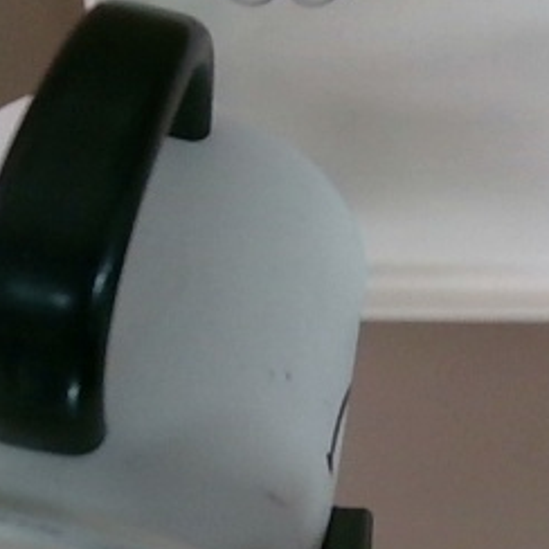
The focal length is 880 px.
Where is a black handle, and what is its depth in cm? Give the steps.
Pixel: (129, 79)
Opposite edges: (3, 442), (153, 10)
Span in the image = sqrt((153 - 3)**2 + (442 - 10)**2) = 457 px
Actual span ~ 6.2 cm
Distance = focal length * actual span / span in the image = 880 * 6.2 / 457 = 11.9 cm
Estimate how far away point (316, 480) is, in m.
0.135
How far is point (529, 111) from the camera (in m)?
0.303
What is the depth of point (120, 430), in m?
0.115
